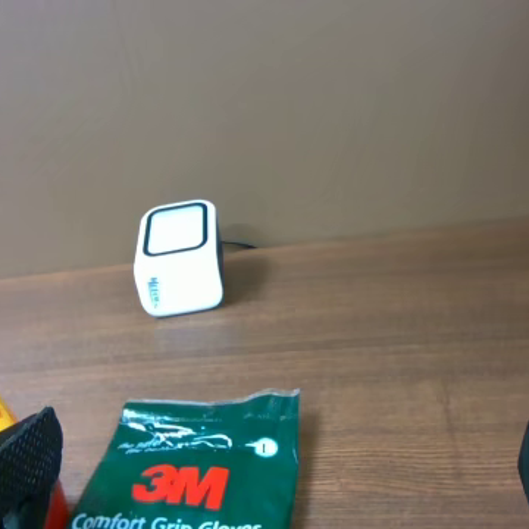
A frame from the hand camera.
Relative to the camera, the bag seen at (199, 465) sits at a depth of 31 cm.
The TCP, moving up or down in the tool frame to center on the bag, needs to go 17 cm down.
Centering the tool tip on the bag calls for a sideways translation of 6 cm left.
